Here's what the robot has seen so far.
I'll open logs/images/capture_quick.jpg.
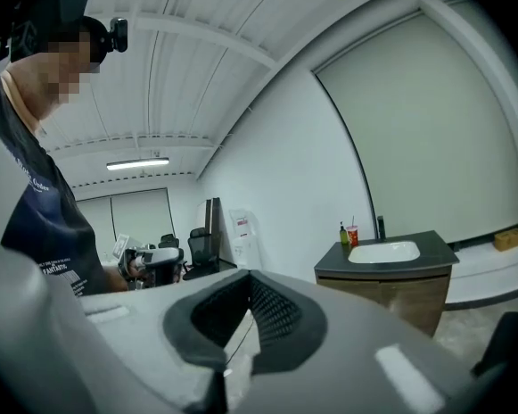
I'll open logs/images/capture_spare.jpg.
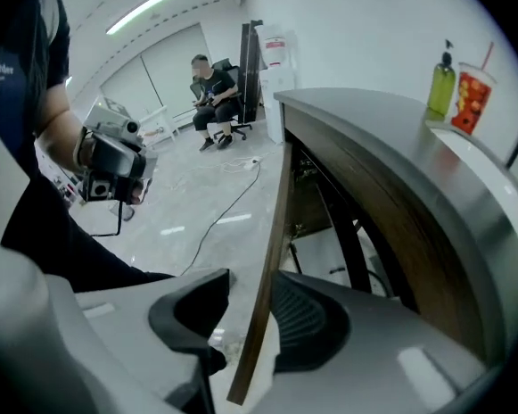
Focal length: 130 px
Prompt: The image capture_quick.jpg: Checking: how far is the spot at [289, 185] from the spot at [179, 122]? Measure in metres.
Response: About 2.00 m

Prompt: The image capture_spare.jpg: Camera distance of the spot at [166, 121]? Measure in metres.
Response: About 2.34 m

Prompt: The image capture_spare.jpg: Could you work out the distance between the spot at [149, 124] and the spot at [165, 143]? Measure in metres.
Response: About 0.58 m

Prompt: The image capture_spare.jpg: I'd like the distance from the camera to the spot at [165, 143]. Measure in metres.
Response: About 2.65 m

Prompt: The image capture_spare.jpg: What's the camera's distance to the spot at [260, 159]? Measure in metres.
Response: About 1.44 m

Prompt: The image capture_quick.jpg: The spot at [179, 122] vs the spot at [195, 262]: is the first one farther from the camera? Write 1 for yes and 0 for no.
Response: 0

